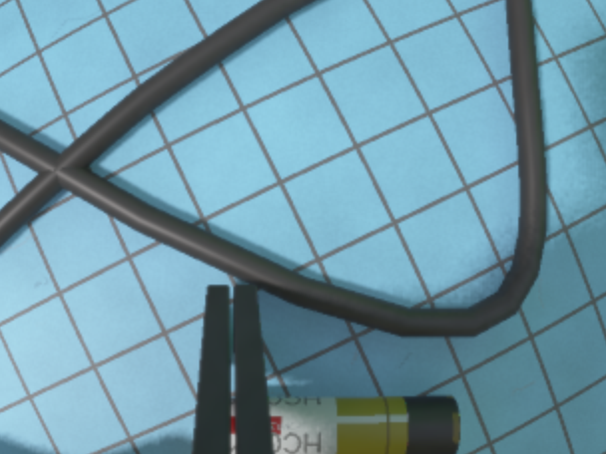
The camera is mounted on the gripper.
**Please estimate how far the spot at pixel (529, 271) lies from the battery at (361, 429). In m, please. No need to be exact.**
0.05 m

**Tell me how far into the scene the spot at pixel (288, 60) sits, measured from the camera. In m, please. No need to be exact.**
0.13 m

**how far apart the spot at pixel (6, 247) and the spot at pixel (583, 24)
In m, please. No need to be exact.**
0.15 m

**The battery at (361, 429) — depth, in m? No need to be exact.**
0.11 m

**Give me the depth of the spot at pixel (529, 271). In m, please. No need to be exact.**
0.12 m

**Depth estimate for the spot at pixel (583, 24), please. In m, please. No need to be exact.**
0.13 m

